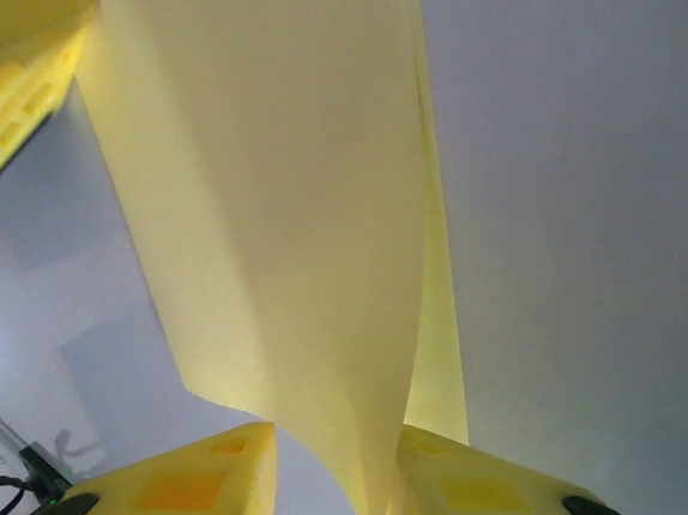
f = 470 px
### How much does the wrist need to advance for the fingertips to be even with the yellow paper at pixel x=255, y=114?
approximately 0.027m

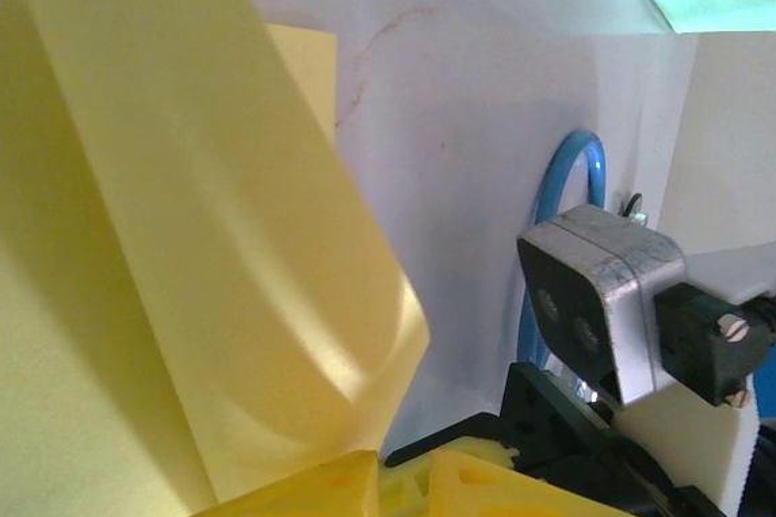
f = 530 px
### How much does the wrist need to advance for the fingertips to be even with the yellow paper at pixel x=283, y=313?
approximately 0.010m

